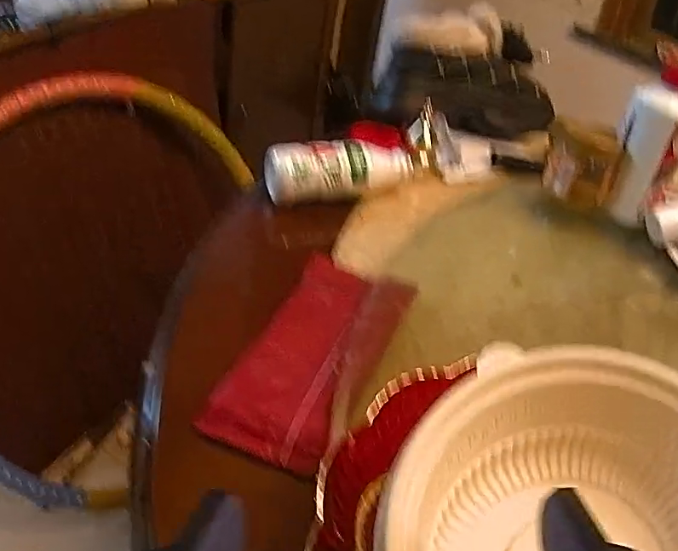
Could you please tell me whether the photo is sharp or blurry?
The photo is blurry, with visible motion blur.
Let me check the distance from point <652, 376> to the red packet at <297, 371>. Report lengths in cm. A rough figure will do.
About 21 cm, straight-line.
What's the length of the vector from point <193, 132> to point <226, 174>? Report lengths in cm. A rough figure will do.
I get 18 cm.
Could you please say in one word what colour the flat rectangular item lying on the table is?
Red
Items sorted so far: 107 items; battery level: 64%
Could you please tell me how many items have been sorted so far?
So far, 107 items have been sorted.
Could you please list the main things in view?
Bowl, cloth-like packet, bottles, round table, hoop
